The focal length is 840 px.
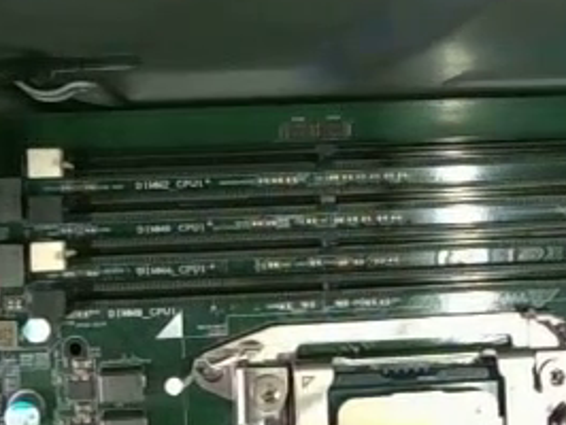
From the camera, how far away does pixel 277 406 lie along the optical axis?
0.20 metres

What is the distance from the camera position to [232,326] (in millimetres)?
203

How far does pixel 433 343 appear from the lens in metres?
0.21

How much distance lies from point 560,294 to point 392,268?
1.68 inches

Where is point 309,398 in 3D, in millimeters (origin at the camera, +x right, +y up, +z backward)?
(6, -43, -198)

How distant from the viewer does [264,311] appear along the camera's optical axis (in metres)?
0.20

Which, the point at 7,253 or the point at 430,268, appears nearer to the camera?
the point at 7,253

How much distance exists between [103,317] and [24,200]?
33 mm

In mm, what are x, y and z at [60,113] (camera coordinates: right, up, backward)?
(-53, 24, -196)

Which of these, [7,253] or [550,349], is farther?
[550,349]

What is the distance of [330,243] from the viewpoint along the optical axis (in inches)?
8.10

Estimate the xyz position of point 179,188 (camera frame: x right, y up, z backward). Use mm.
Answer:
(-25, 6, -200)

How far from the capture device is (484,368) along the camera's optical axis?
208mm

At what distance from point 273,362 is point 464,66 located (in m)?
0.08

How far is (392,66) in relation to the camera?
0.17m

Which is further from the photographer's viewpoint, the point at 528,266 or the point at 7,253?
the point at 528,266

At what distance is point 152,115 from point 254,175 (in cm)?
2.8

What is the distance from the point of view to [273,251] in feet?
0.67

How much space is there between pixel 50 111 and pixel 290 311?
7.5cm

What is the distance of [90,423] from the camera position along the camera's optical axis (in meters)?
0.20

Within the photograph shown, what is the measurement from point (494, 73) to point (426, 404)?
0.08 m
